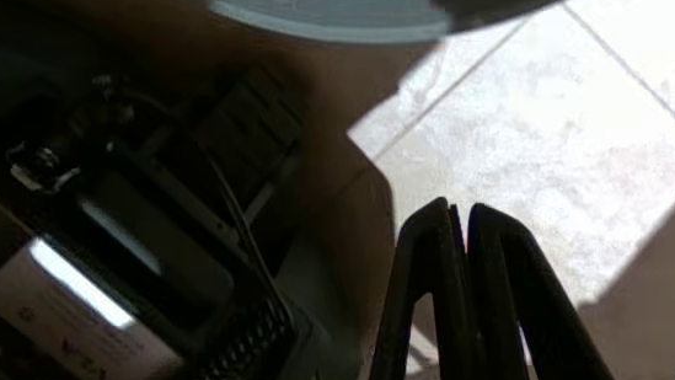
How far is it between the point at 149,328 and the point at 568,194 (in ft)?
1.026

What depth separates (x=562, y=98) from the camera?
0.522 m

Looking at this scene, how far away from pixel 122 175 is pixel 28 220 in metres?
0.057

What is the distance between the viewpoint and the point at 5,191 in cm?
39.8

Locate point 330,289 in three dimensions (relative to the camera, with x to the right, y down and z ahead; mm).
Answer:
(-6, 79, 616)

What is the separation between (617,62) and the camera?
0.491m

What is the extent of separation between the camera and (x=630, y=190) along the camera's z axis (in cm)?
54.1

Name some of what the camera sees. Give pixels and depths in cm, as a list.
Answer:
- bin (357, 12): 21.2 cm

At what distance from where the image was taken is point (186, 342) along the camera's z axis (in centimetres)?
41.5

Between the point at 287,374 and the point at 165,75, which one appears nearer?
the point at 287,374

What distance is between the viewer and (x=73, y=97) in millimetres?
435

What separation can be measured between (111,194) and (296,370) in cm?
14.2

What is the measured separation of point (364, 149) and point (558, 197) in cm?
15.2

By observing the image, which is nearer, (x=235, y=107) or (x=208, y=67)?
(x=235, y=107)

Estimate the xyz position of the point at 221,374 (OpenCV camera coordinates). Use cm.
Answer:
(-5.8, 9.3, 39.4)

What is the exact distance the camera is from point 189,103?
0.535 m

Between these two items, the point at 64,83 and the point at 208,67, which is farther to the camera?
the point at 208,67

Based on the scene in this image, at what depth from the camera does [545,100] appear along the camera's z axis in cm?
52.7
